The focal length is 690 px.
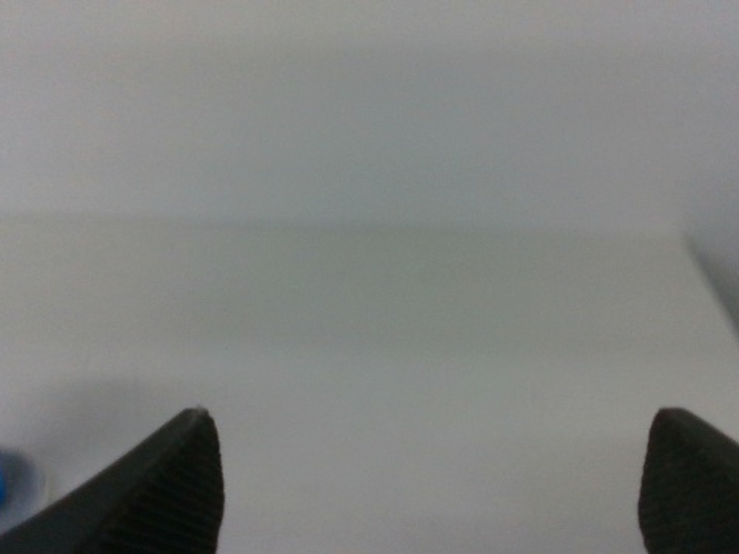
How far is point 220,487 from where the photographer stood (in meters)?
0.119

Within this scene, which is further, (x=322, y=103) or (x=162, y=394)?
(x=322, y=103)

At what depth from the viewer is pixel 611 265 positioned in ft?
1.932

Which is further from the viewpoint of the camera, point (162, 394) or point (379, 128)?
point (379, 128)

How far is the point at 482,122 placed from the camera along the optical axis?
1.950 ft

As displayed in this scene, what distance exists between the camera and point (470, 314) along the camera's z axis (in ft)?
1.729

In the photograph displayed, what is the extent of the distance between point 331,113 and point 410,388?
0.266 metres

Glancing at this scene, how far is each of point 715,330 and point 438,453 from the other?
24.6 centimetres

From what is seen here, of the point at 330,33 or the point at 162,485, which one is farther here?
the point at 330,33

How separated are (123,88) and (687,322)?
49.6 cm

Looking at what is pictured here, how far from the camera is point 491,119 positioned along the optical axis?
592 millimetres

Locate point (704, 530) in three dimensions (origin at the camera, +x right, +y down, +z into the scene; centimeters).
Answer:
(4.7, 3.5, 9.6)

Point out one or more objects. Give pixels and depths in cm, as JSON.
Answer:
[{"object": "mat", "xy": [16, 485], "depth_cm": 38.2}]

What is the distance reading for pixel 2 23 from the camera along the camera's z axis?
582 millimetres

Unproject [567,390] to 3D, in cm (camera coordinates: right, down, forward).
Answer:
(12.9, 7.4, 45.1)

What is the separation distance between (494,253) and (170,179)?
304mm

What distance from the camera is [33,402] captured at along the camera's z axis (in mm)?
450

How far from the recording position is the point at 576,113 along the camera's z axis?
0.584 meters
